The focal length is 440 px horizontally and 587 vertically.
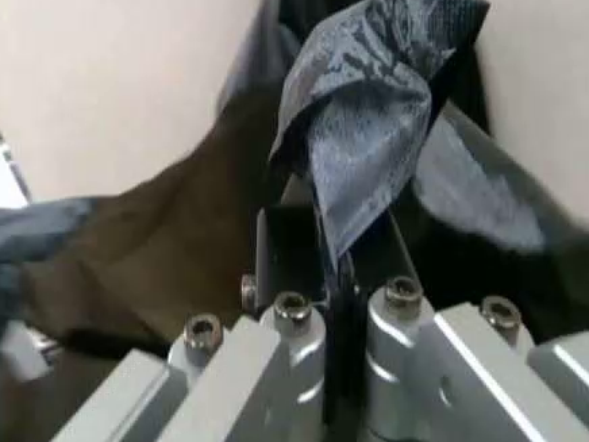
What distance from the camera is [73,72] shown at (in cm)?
57.5

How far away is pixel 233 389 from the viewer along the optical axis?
2.86 inches

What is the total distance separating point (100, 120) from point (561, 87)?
54.4cm

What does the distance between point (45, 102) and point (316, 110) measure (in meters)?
0.640

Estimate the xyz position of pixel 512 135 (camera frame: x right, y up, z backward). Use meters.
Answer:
(0.198, 0.059, -0.411)

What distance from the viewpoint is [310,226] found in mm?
120

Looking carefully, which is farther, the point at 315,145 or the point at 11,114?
the point at 11,114

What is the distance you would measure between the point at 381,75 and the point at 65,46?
0.577 m

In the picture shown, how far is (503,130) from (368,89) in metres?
0.345

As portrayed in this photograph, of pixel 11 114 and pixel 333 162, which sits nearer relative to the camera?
pixel 333 162

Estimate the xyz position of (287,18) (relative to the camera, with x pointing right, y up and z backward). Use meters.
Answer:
(-0.008, 0.142, -0.402)

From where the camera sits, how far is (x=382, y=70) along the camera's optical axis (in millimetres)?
113

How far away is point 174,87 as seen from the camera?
52.7 centimetres

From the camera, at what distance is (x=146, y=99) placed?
550 millimetres

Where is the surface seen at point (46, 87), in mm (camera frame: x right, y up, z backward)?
(-361, 145, -607)

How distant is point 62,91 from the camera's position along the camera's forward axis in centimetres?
59.7

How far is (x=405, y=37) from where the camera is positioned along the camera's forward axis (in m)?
0.116

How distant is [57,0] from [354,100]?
565mm

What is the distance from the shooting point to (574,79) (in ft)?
1.234
